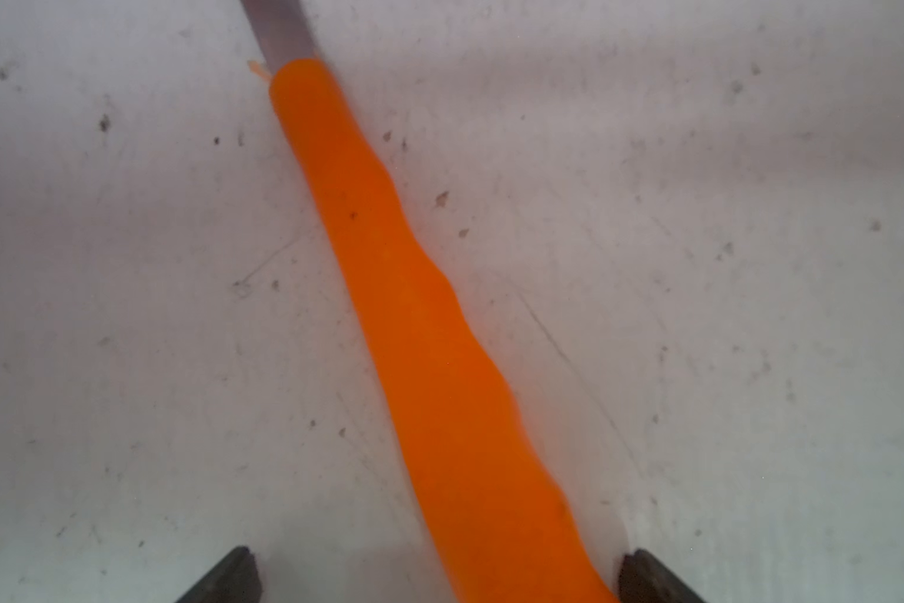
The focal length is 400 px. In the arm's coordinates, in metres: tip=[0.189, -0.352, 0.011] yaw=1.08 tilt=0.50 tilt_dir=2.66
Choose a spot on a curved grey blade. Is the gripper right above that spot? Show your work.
Curved grey blade: pixel (279, 25)
Where the gripper would land: (433, 562)
Error right in the image ≈ -0.037 m
Error up in the image ≈ 0.125 m
Image right, in the arm's axes = (cos(yaw), sin(yaw)) = (cos(1.08), sin(1.08)) = (0.471, 0.882)
Image up, in the arm's axes = (-sin(yaw), cos(yaw)) = (-0.882, 0.471)
Move = error right * image right + error up * image up = -0.037 * (0.471, 0.882) + 0.125 * (-0.882, 0.471) = (-0.128, 0.026) m
Goal = tip + move = (0.189, -0.352) + (-0.128, 0.026) = (0.061, -0.326) m
Distance to move = sqrt((-0.128)^2 + 0.026^2) = 0.131 m
Lined up (within 0.02 m)? 0.131 >= 0.02, so no
